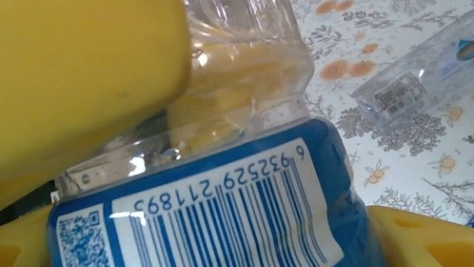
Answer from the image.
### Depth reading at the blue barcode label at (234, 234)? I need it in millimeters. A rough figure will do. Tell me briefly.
It's 50 millimetres away.

